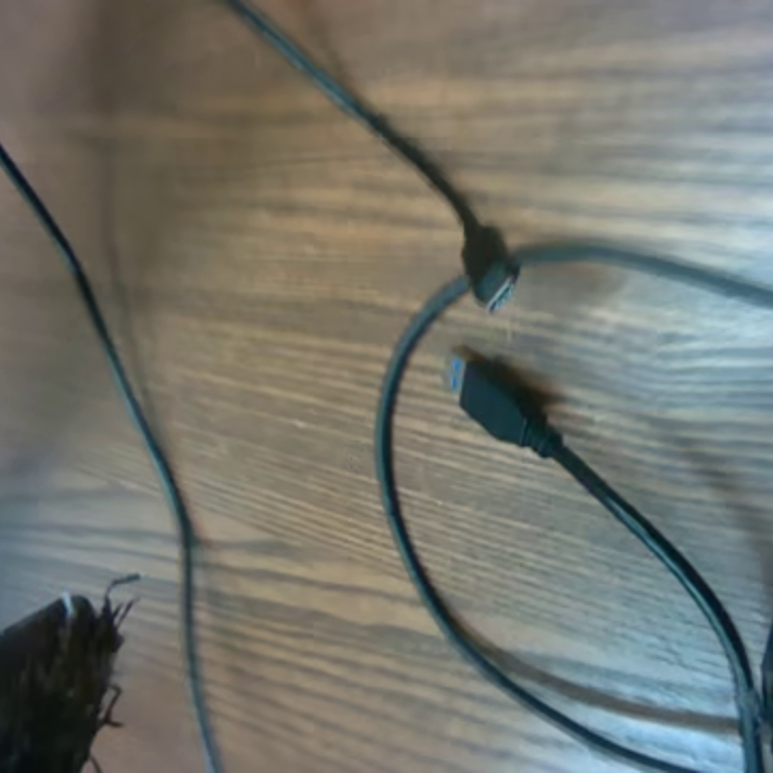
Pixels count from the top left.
Operator: how long is the black plug @ (501, 400) actually, not in the image
Robot: 43 millimeters.
Operator: Estimate the black plug @ (501, 400)'s real width, not how big it looks in the image.
Robot: 18 millimeters.
